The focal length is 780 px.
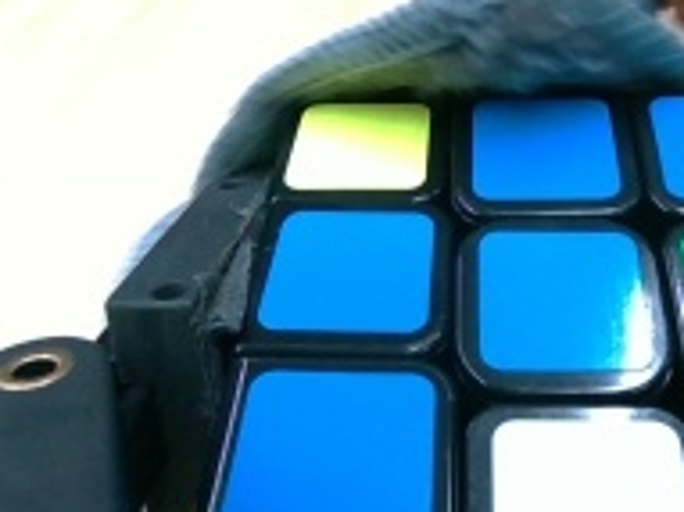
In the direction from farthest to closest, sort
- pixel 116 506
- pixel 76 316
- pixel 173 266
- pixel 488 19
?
1. pixel 76 316
2. pixel 488 19
3. pixel 173 266
4. pixel 116 506

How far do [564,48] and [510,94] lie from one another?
0.037 feet

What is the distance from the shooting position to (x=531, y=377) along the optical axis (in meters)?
0.070

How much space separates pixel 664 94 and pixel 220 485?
0.072 m

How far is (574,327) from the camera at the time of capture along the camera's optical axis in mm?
73

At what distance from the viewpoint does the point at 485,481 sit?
64mm

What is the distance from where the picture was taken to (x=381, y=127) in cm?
9.6

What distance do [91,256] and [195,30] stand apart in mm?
140

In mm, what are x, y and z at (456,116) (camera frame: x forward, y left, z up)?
(95, -14, 17)

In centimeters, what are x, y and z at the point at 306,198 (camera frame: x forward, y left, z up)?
(8.9, 0.4, 0.7)

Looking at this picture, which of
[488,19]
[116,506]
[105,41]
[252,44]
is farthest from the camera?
[105,41]

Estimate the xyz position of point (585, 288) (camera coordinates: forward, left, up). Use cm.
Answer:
(7.5, -2.4, -0.3)

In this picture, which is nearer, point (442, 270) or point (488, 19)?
point (442, 270)

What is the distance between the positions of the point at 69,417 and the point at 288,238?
2.9 centimetres

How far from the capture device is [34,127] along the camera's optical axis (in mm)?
367

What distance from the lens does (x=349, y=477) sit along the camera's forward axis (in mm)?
67

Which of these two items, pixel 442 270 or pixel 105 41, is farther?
pixel 105 41

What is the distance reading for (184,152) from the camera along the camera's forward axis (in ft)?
1.082

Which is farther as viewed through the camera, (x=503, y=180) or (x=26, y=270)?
(x=26, y=270)

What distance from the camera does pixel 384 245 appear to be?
0.272ft

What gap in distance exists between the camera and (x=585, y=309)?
74 mm
